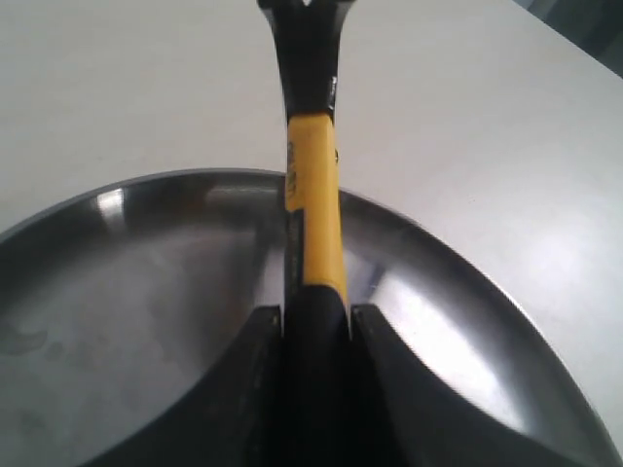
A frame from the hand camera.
Which has the larger depth value, the point at (201, 331) or the point at (610, 252)?
Answer: point at (610, 252)
By what amount is the point at (564, 84) deeper than the point at (385, 372) (inches)?
Answer: 15.1
Work out how far the point at (201, 331) is from the point at (348, 44). Answer in inches.
Answer: 10.7
Order the point at (469, 29) and the point at (348, 44) by distance to the camera: which is closest?
Answer: point at (348, 44)
